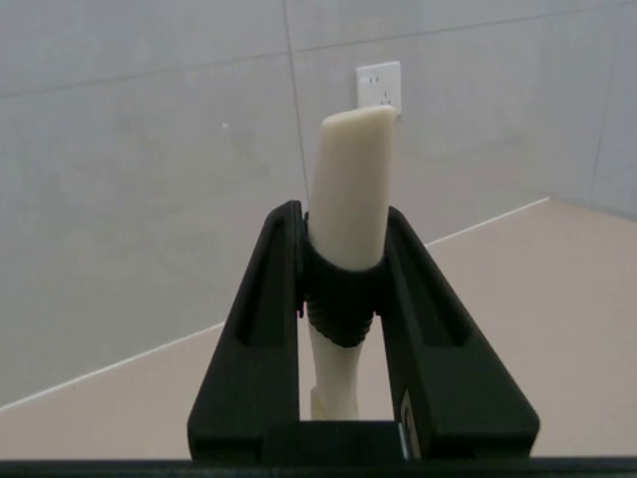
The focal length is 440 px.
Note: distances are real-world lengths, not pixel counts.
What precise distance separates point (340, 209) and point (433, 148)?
571 millimetres

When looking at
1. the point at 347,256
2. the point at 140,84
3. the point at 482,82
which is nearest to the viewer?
the point at 347,256

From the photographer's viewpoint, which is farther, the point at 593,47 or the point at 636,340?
the point at 593,47

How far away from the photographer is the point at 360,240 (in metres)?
0.082

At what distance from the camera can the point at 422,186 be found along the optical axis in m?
0.629

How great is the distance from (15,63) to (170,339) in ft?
1.084

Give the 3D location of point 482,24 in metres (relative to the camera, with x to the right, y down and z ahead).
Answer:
(0.213, -0.279, 0.574)

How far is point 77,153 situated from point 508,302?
1.673 ft

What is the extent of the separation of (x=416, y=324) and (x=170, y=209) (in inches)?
17.16

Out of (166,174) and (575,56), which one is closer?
(166,174)

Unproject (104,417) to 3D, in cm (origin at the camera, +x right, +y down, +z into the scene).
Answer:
(-22.4, 18.6, 44.3)

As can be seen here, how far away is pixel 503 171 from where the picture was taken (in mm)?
699

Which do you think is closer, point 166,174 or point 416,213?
point 166,174

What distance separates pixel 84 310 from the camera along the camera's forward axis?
18.34 inches

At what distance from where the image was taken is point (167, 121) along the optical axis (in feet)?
1.431

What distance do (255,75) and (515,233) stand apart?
0.456 meters

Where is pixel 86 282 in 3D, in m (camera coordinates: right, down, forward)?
(-0.248, 0.046, 0.456)

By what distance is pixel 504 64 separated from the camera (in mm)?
617

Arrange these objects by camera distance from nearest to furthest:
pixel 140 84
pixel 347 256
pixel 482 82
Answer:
pixel 347 256 < pixel 140 84 < pixel 482 82

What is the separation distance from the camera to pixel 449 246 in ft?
2.126

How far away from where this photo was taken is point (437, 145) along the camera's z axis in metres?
0.616

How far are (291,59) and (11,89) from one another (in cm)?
26.6

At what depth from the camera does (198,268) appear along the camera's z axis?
0.514m
